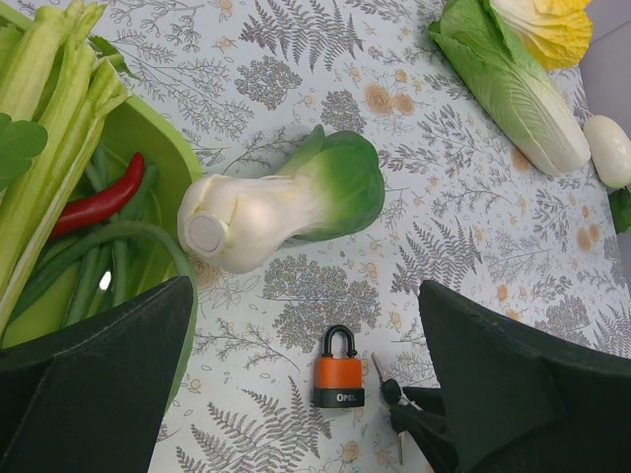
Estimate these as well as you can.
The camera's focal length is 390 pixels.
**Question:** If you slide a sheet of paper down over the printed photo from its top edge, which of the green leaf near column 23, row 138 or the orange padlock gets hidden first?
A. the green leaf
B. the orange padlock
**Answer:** A

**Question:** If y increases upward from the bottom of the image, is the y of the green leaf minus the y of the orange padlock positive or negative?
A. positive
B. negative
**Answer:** A

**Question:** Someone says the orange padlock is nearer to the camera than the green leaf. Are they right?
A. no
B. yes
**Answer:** A

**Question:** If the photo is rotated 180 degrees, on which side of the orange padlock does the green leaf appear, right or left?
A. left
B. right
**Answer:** B

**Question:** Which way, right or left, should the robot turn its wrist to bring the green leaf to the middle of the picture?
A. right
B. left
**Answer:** B

